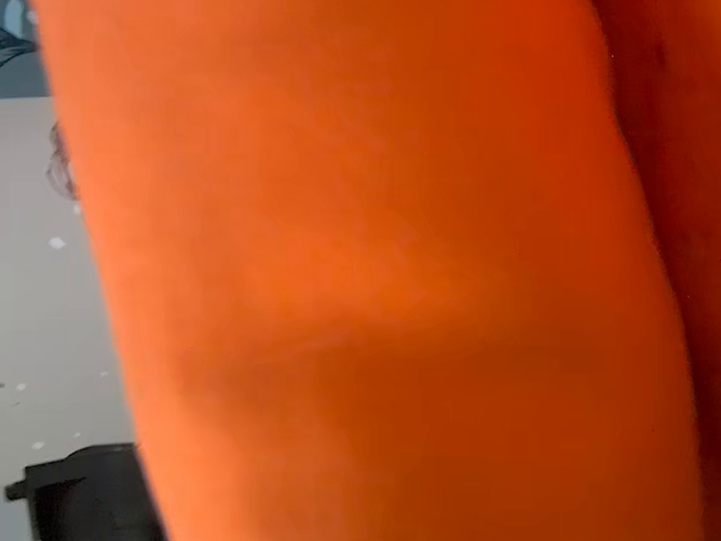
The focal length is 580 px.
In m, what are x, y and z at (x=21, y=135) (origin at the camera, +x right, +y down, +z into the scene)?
(-0.293, -0.111, 0.626)

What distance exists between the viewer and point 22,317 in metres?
0.676

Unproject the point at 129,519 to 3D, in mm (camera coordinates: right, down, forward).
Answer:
(-130, 140, 379)

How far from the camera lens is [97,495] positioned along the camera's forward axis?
38.2cm

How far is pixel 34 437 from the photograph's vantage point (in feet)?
2.356

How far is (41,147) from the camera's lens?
0.633m

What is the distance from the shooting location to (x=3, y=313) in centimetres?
67.0

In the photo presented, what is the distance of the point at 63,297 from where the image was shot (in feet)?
2.232

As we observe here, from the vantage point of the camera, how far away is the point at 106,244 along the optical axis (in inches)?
2.75

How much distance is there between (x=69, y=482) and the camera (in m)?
0.382

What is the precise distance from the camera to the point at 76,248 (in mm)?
669

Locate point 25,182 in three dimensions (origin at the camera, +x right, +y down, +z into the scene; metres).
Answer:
(-0.298, -0.073, 0.638)
